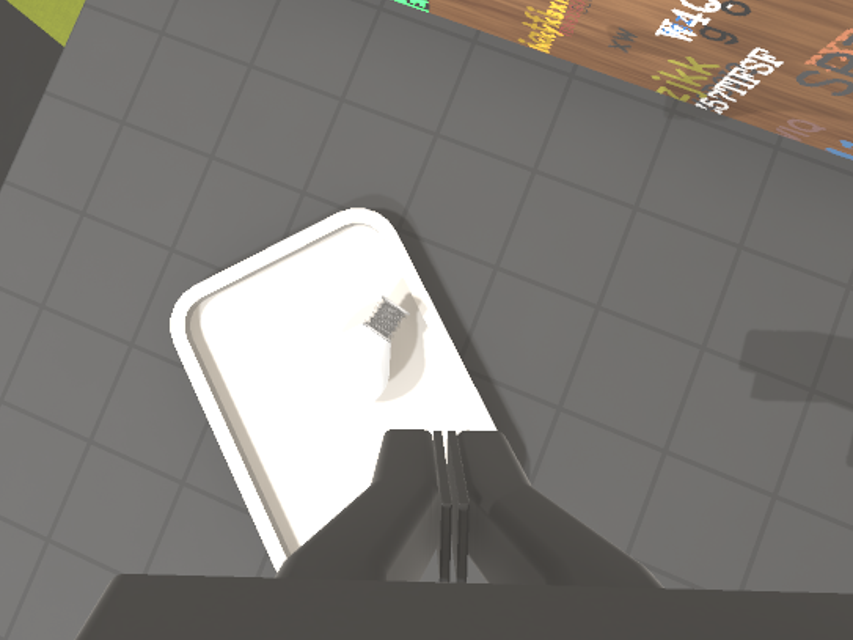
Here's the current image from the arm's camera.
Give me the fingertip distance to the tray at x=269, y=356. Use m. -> 0.177
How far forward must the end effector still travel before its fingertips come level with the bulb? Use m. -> 0.132
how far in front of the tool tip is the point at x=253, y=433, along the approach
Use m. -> 0.152
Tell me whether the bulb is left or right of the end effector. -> left
